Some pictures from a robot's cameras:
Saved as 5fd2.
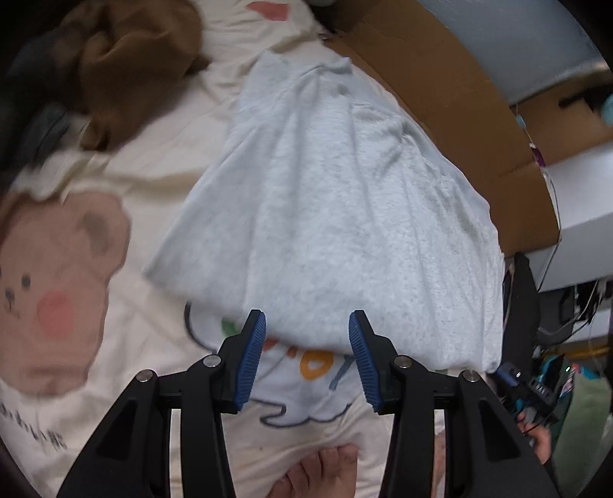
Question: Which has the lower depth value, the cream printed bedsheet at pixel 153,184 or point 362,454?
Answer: the cream printed bedsheet at pixel 153,184

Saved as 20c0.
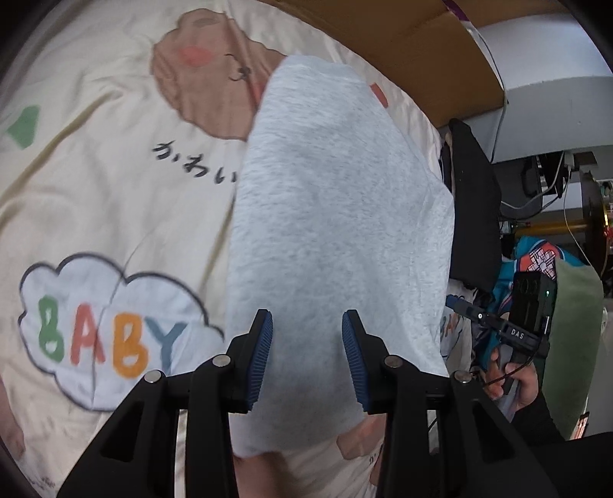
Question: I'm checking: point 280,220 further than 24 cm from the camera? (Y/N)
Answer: N

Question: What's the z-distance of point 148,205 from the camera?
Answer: ~12.1 cm

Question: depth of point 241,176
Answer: ~14.2 cm

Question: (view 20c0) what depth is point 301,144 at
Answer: ~16.0 cm

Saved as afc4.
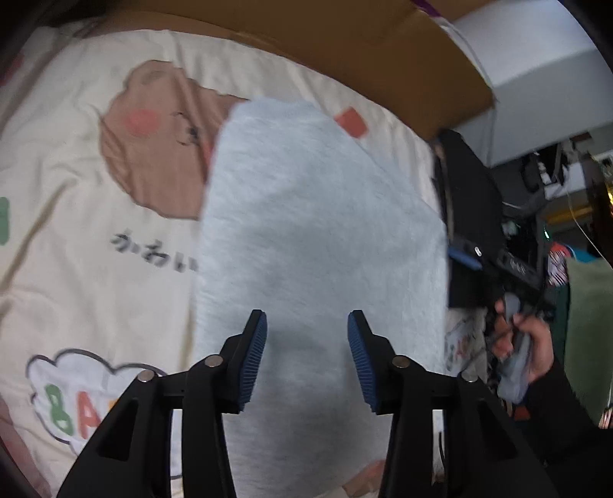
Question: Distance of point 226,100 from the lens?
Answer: ~18.4 cm

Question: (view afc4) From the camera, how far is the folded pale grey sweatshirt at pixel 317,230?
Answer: ~16.9 cm

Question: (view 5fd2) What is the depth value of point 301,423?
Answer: ~15.0 cm

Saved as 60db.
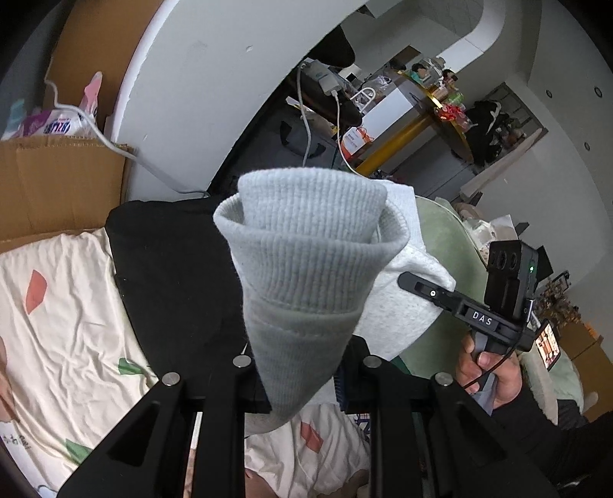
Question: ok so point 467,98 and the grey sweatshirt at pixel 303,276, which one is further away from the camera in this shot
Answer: point 467,98

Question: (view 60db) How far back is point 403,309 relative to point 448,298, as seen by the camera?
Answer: ~3.6 cm

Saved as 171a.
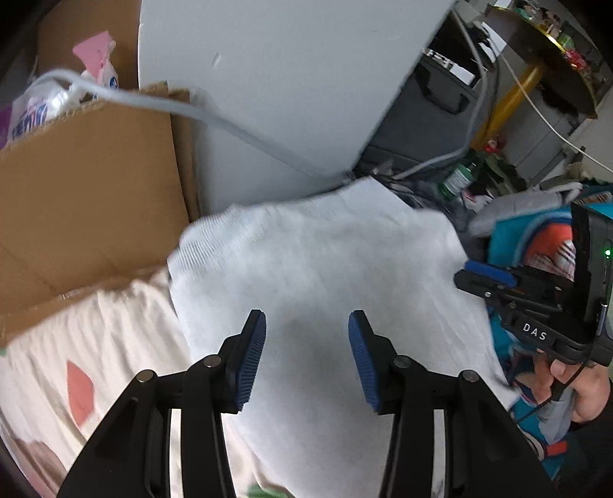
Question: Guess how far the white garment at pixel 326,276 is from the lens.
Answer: ~18.9 cm

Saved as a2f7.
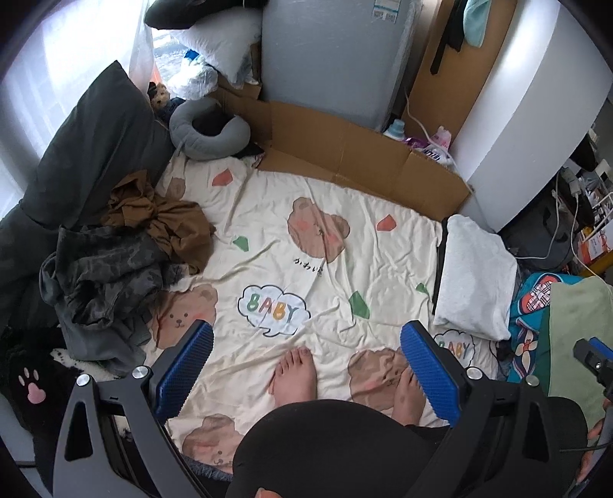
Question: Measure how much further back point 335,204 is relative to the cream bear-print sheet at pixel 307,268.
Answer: ~10.8 cm

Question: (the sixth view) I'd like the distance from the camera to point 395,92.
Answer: ~61.8 cm

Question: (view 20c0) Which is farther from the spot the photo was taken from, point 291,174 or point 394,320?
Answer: point 394,320

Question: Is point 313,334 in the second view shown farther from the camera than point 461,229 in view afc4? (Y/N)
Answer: N

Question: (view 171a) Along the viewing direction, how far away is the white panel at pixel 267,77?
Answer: ~13.6 cm

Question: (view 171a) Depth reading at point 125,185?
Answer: ~14.3 cm

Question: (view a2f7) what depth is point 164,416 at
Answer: ~5.7 cm

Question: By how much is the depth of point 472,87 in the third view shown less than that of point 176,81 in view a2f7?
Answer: 33.5 cm

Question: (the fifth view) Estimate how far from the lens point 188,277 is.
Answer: ~16.0 cm

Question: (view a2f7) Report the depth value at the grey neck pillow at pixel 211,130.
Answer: ~69.6 cm

